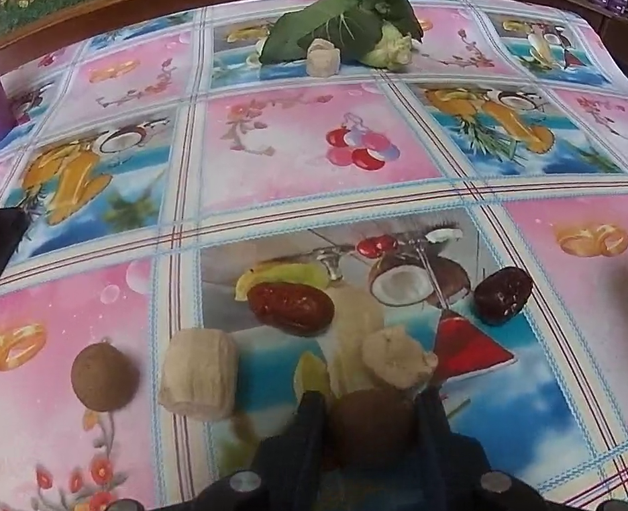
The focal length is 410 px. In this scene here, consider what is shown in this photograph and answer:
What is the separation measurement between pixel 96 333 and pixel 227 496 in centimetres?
11.2

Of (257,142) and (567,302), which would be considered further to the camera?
(257,142)

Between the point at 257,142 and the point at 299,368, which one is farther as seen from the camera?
the point at 257,142

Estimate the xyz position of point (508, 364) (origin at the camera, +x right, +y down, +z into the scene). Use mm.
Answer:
(71, 39, 135)

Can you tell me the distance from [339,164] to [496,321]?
11.8 centimetres

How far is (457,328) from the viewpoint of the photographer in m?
0.15

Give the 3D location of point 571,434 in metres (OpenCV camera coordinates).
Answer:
(0.090, 0.062, 0.114)

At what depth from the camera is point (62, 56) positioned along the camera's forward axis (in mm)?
373

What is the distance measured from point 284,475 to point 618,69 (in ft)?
1.84

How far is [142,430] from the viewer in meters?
0.12

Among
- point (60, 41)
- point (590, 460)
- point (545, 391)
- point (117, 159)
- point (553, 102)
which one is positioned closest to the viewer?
point (590, 460)

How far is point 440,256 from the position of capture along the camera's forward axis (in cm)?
17.0

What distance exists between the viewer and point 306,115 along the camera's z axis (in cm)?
25.6

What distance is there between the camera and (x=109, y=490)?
110 mm

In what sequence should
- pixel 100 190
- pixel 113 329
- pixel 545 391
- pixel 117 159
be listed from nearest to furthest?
pixel 545 391 < pixel 113 329 < pixel 100 190 < pixel 117 159

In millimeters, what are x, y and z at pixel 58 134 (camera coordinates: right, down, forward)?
(-206, -100, 274)

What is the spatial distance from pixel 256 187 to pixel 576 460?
0.18 metres

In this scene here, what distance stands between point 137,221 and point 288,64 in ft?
0.66

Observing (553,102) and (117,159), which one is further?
(553,102)

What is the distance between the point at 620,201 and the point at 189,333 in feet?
0.80

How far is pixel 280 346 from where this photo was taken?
0.14 metres

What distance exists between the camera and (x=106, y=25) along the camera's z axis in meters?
0.91

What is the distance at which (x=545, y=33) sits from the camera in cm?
37.9
